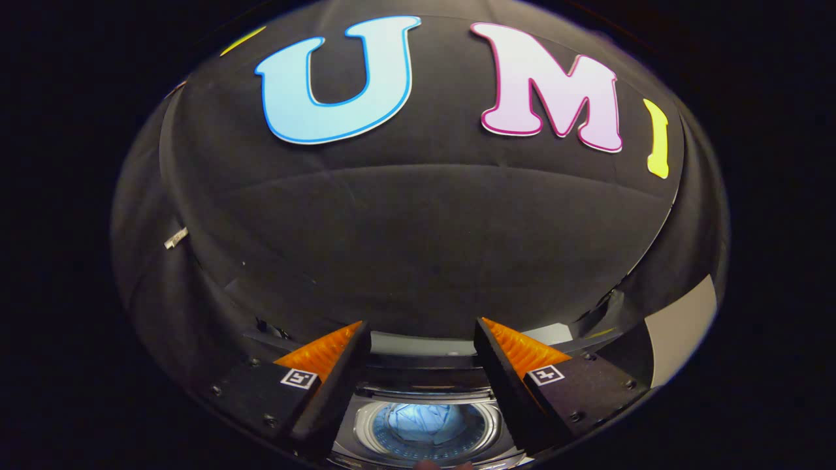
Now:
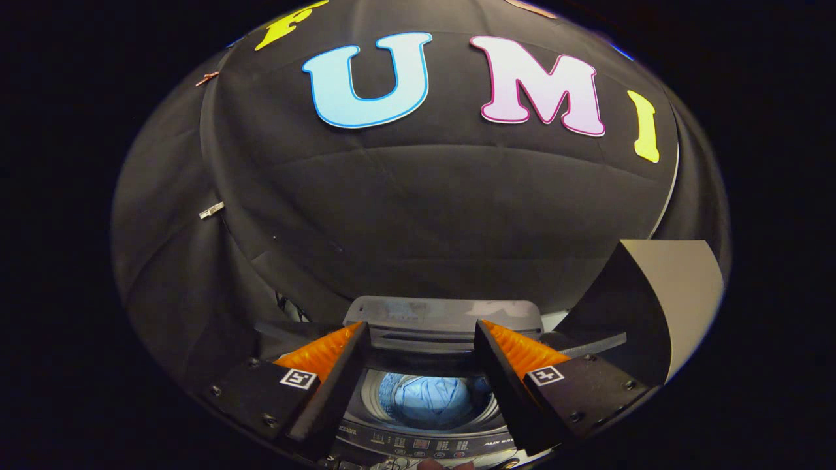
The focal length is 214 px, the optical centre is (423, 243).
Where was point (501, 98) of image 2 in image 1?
[509, 103]
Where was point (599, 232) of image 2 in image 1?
[601, 254]
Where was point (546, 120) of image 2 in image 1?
[561, 132]
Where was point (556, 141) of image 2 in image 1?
[570, 159]
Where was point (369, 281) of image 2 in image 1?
[349, 310]
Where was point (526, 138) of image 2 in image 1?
[535, 155]
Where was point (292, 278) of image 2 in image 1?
[269, 304]
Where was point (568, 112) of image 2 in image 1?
[586, 123]
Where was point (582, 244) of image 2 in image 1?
[581, 268]
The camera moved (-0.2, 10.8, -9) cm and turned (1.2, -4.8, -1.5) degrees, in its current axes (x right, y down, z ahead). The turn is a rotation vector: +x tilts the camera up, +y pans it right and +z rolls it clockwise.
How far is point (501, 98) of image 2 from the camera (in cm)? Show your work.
In image 1: (509, 103)
Lens distortion: too large to triangulate
Estimated depth: about 35.0 cm
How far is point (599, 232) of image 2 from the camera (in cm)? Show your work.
In image 1: (601, 254)
Lens distortion: too large to triangulate
Estimated depth: about 53.3 cm
